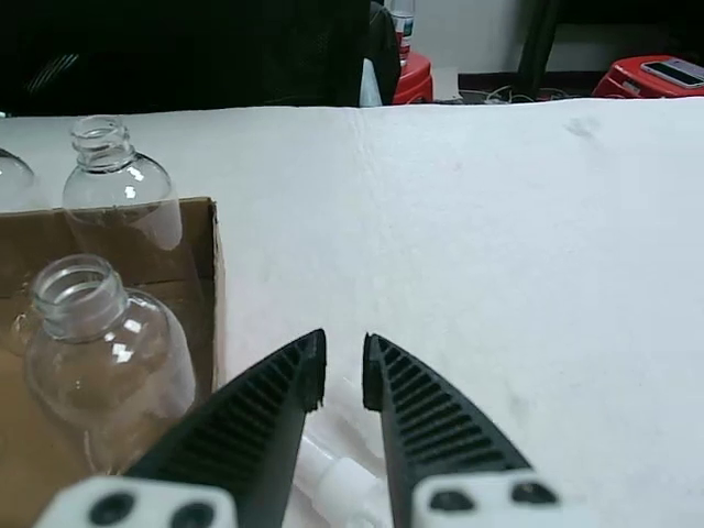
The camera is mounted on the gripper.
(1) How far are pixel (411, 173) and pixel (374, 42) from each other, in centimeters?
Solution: ~75.1 cm
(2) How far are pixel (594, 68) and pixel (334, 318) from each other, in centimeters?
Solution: ~244.6 cm
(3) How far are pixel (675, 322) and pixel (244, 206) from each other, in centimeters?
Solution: ~28.3 cm
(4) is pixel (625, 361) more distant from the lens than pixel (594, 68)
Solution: no
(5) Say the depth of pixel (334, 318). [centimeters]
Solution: It's about 28.0 cm away.
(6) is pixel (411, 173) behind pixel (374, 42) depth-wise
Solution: no
